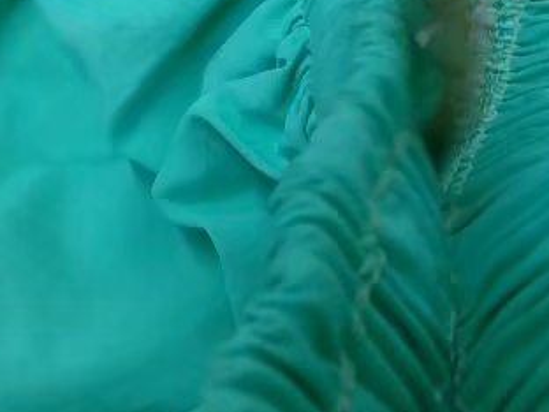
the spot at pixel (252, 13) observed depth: 102 mm
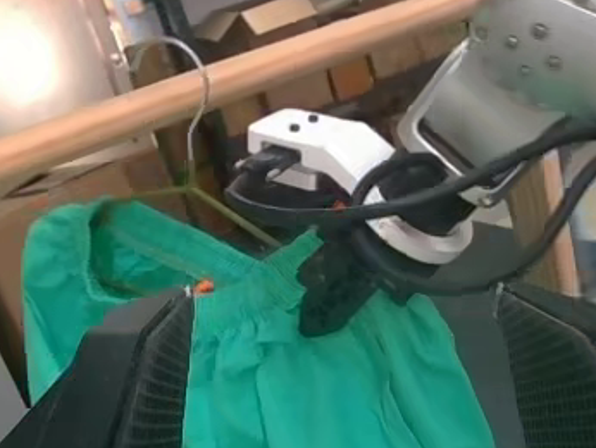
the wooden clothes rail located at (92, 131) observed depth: 337 mm
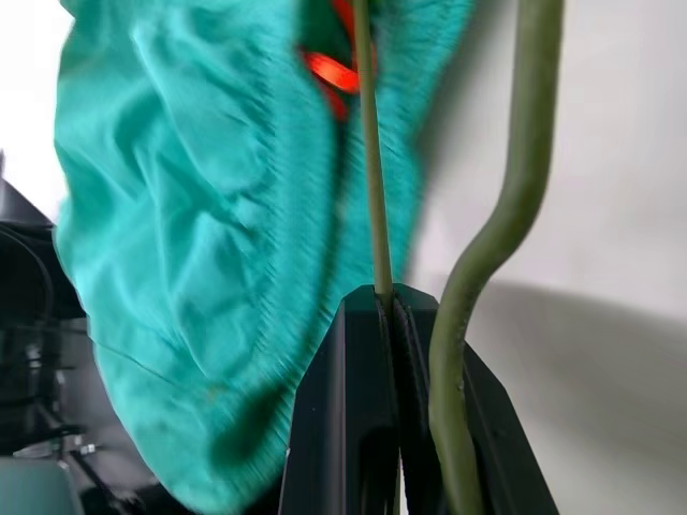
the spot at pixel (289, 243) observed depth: 117 mm
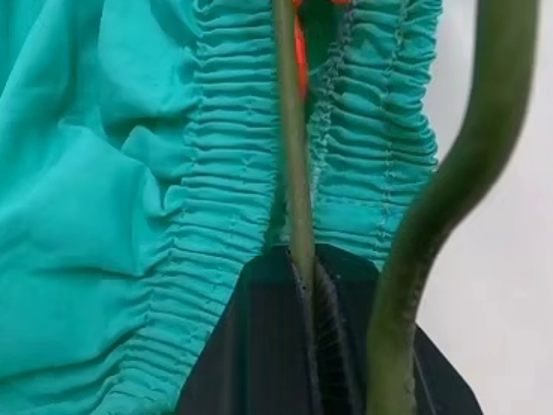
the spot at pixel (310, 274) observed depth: 84 mm
